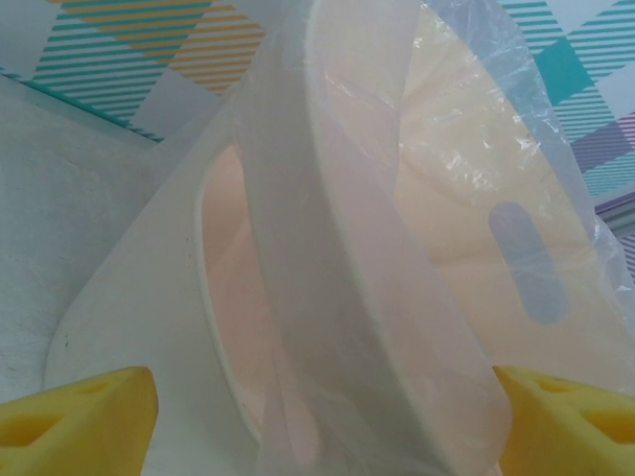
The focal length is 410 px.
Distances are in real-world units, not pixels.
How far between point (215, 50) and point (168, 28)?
0.04 meters

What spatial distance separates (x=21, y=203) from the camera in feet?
1.03

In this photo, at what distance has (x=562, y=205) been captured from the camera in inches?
10.08

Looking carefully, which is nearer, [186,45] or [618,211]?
[186,45]

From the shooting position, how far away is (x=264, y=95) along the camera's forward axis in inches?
4.16

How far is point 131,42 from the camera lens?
13.61 inches

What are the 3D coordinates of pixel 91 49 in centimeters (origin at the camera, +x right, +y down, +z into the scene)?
(-19.4, -16.2, 34.7)

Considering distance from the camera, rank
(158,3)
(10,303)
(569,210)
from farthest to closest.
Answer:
(158,3) → (10,303) → (569,210)

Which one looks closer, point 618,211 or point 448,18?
point 448,18

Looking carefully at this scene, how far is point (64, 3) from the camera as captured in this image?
12.27 inches

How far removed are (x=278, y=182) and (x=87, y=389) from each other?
0.185 ft

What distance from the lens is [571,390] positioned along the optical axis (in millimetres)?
76

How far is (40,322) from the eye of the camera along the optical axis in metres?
0.29

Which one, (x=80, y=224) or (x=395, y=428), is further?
(x=80, y=224)

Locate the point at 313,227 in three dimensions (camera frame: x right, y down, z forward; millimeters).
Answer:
(-1, -2, 83)

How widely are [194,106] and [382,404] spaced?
40.2cm

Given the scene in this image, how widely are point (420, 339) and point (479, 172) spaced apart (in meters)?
0.22

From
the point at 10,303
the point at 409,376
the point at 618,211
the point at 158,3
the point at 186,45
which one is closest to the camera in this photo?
the point at 409,376

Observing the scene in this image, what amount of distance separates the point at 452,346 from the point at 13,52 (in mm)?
424

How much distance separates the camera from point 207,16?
33.3cm

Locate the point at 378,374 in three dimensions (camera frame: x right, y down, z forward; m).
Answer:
(0.011, 0.025, 0.075)

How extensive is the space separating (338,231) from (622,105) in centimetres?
54.2

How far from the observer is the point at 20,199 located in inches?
12.40
